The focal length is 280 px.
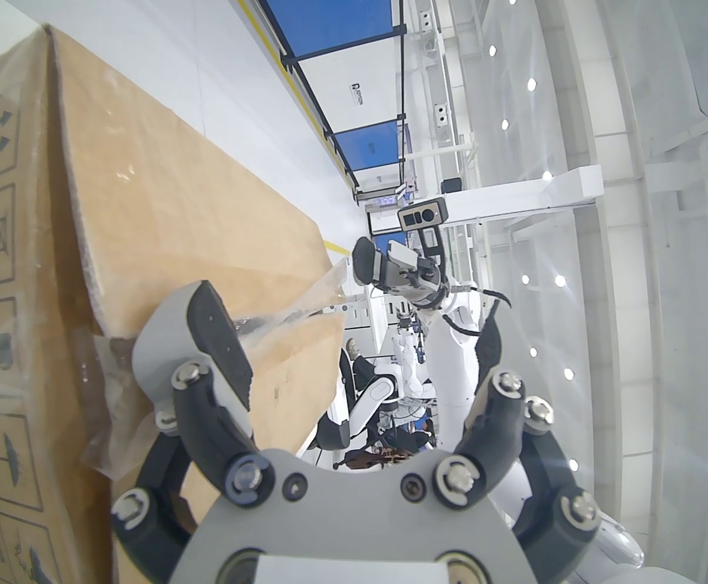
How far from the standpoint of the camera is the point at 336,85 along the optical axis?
3018 millimetres

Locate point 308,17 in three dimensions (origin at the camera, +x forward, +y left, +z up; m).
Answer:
(2.182, 0.383, 2.262)

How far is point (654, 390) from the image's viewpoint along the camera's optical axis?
14.464 feet

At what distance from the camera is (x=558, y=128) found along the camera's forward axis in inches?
220.55

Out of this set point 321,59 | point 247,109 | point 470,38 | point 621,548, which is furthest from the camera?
point 470,38

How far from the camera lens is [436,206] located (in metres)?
0.382

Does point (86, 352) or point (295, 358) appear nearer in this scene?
point (86, 352)

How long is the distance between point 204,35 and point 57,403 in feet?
6.976

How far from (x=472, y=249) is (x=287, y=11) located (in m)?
6.238

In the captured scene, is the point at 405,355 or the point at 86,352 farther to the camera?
the point at 405,355

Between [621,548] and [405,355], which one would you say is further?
[405,355]

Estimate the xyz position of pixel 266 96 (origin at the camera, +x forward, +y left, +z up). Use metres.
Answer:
(2.206, 0.711, 1.586)

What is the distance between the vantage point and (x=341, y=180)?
4863 millimetres

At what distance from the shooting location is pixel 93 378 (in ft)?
0.303

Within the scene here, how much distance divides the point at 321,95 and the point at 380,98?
0.735 m

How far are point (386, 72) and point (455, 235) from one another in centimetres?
479.7

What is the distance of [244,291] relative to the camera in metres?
0.180

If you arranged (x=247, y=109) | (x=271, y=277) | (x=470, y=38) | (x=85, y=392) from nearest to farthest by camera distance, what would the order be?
(x=85, y=392)
(x=271, y=277)
(x=247, y=109)
(x=470, y=38)

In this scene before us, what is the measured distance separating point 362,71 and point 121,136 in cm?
357.2

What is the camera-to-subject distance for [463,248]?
708.9 cm

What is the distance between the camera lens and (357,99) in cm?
329.9

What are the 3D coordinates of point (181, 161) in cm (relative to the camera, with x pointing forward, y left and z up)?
(14.5, 9.2, 6.9)

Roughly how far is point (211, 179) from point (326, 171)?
13.340ft
